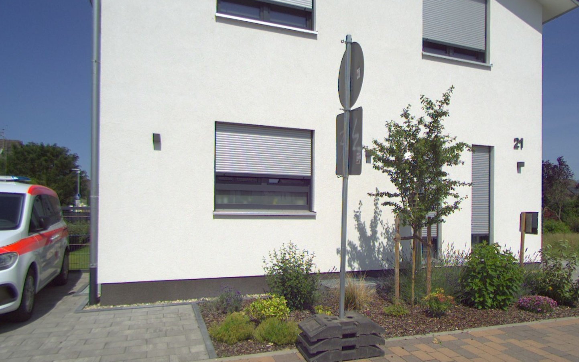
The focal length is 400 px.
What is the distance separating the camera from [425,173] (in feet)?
18.8

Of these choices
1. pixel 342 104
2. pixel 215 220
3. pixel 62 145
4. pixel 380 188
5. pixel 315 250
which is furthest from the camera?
pixel 62 145

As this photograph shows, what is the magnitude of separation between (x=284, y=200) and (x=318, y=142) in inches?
45.0

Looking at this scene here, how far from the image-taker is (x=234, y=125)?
6518 mm

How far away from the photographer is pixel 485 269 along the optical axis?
18.1 feet

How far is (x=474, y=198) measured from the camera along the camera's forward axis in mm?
8026

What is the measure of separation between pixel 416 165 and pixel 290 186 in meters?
2.23

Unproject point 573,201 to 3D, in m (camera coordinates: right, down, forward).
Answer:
(35.23, 2.36, 47.12)

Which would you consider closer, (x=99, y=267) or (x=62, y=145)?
(x=99, y=267)

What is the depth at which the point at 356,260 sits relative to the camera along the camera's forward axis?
7002 millimetres

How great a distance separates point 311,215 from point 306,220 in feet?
0.40

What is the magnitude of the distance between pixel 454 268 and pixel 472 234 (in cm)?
232

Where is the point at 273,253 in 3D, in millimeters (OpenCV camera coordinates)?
(-261, 1146, 6503)

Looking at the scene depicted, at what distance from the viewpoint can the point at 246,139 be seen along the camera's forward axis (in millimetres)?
6603

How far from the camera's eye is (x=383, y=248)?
23.5 feet

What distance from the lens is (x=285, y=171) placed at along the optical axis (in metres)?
6.78

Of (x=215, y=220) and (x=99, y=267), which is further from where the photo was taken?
(x=215, y=220)

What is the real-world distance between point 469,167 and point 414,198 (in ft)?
9.58

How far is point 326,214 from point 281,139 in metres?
1.45

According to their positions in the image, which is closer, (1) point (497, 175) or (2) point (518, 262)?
(2) point (518, 262)

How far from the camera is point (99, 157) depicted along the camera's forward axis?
5.80 m

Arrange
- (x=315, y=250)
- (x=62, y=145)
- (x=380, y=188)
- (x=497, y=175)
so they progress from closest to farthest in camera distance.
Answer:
(x=315, y=250)
(x=380, y=188)
(x=497, y=175)
(x=62, y=145)

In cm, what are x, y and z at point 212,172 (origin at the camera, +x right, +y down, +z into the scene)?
(-123, -13, 644)
